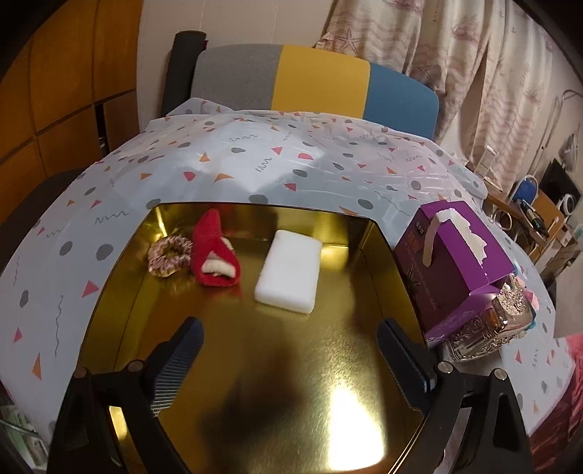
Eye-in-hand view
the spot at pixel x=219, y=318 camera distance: 20.6 centimeters.
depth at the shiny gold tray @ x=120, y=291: 17.2 centimeters.
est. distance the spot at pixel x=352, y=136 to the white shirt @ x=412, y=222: Not in frame.
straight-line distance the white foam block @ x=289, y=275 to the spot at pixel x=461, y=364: 22.8 centimeters.
